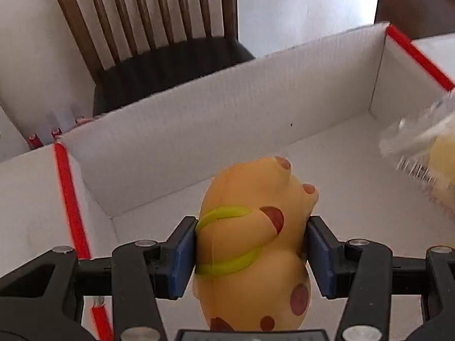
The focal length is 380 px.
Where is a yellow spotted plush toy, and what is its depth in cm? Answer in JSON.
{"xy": [251, 280], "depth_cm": 11.7}
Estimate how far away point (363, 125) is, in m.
0.366
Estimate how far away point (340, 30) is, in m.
1.300
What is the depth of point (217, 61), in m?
0.953
